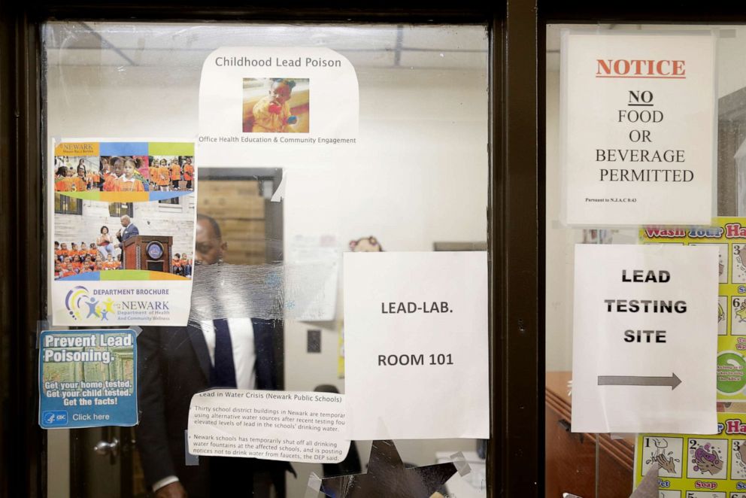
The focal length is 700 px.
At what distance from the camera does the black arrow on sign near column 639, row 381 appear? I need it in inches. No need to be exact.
About 42in.

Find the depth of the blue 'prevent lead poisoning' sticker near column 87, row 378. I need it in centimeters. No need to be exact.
About 105cm.

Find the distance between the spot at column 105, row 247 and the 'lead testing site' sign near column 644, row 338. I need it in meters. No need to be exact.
About 0.82m.

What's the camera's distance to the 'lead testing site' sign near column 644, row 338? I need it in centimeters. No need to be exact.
About 106cm.

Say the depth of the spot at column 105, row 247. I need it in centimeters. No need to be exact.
About 105cm.

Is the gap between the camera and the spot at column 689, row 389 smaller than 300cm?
Yep.

